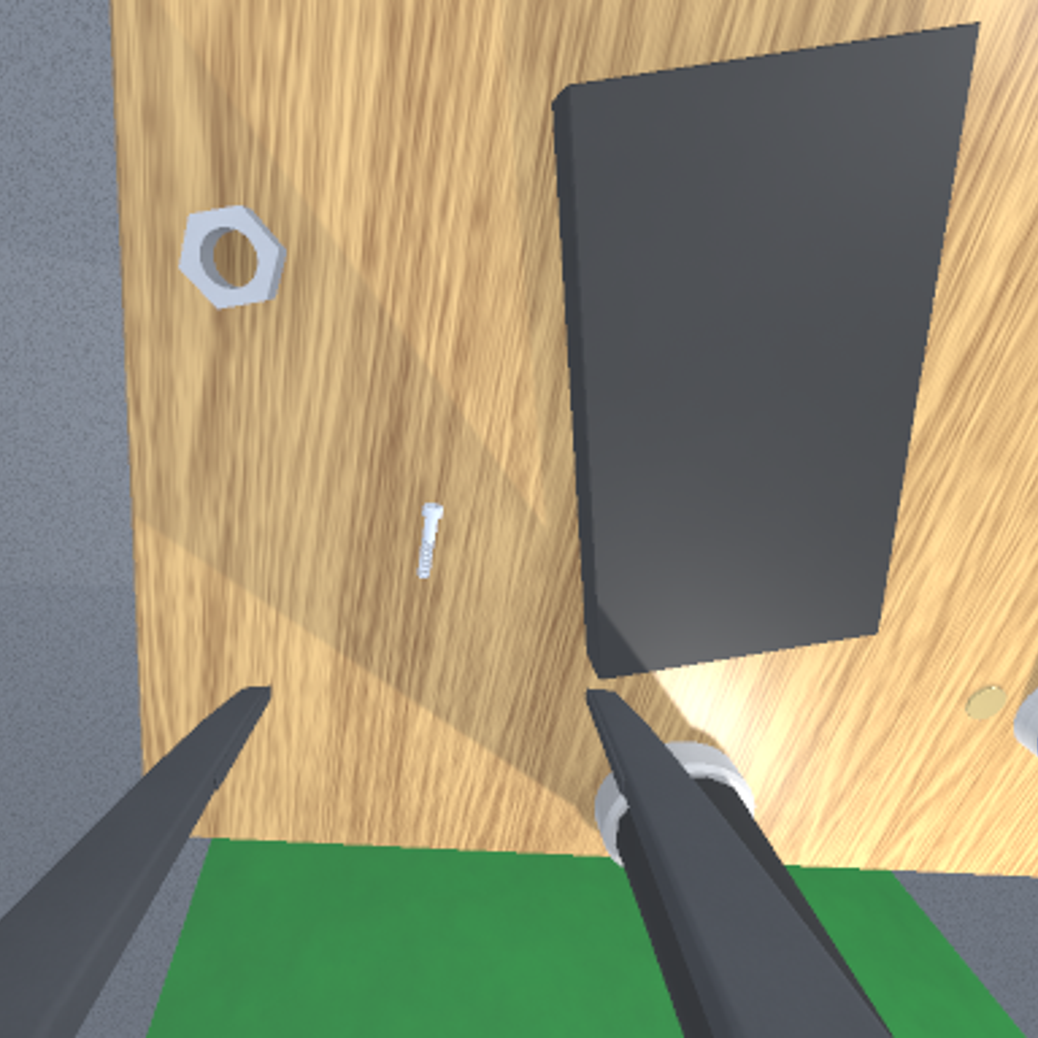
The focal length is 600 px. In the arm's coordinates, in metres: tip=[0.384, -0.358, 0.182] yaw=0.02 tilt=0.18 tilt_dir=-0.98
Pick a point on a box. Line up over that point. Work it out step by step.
Box: at (750, 336)
Where the gripper would land: (417, 538)
Error right in the image ≈ 0.132 m
Error up in the image ≈ 0.092 m
Image right, in the arm's axes = (cos(yaw), sin(yaw)) = (cos(0.02), sin(0.02)) = (1.000, 0.020)
Image up, in the arm's axes = (-sin(yaw), cos(yaw)) = (-0.020, 1.000)
Move = error right × image right + error up × image up = 0.132 × (1.000, 0.020) + 0.092 × (-0.020, 1.000) = (0.130, 0.095) m
New position = tip + move = (0.384, -0.358) + (0.130, 0.095) = (0.514, -0.263) m
Distance to move = √(0.130² + 0.095²) = 0.161 m
Lined up already (within 0.02 m)? 0.161 ≥ 0.02, so no
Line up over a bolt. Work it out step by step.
Bolt: at (428, 536)
Where the gripper would land: (417, 538)
Error right in the image ≈ 0.005 m
Error up in the image ≈ 0.004 m
Image right, in the arm's axes = (cos(yaw), sin(yaw)) = (cos(0.02), sin(0.02)) = (1.000, 0.020)
Image up, in the arm's axes = (-sin(yaw), cos(yaw)) = (-0.020, 1.000)
Move = error right × image right + error up × image up = 0.005 × (1.000, 0.020) + 0.004 × (-0.020, 1.000) = (0.005, 0.004) m
New position = tip + move = (0.384, -0.358) + (0.005, 0.004) = (0.389, -0.354) m
Distance to move = √(0.005² + 0.004²) = 0.006 m
Lined up already (within 0.02 m)? 0.006 < 0.02, so yes
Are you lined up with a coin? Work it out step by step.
Coin: at (985, 704)
Where the gripper would land: (417, 538)
Error right in the image ≈ 0.329 m
Error up in the image ≈ -0.119 m
Image right, in the arm's axes = (cos(yaw), sin(yaw)) = (cos(0.02), sin(0.02)) = (1.000, 0.020)
Image up, in the arm's axes = (-sin(yaw), cos(yaw)) = (-0.020, 1.000)
Move = error right × image right + error up × image up = 0.329 × (1.000, 0.020) + (-0.119) × (-0.020, 1.000) = (0.331, -0.112) m
New position = tip + move = (0.384, -0.358) + (0.331, -0.112) = (0.715, -0.470) m
Distance to move = √(0.331² + (-0.112)²) = 0.349 m
Lined up (within 0.02 m)? 0.349 ≥ 0.02, so no
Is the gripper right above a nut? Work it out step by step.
Nut: at (204, 255)
Where the gripper would land: (417, 538)
Error right in the image ≈ -0.076 m
Error up in the image ≈ 0.123 m
Image right, in the arm's axes = (cos(yaw), sin(yaw)) = (cos(0.02), sin(0.02)) = (1.000, 0.020)
Image up, in the arm's axes = (-sin(yaw), cos(yaw)) = (-0.020, 1.000)
Move = error right × image right + error up × image up = -0.076 × (1.000, 0.020) + 0.123 × (-0.020, 1.000) = (-0.078, 0.121) m
New position = tip + move = (0.384, -0.358) + (-0.078, 0.121) = (0.306, -0.237) m
Distance to move = √((-0.078)² + 0.121²) = 0.144 m
Lined up (within 0.02 m)? 0.144 ≥ 0.02, so no
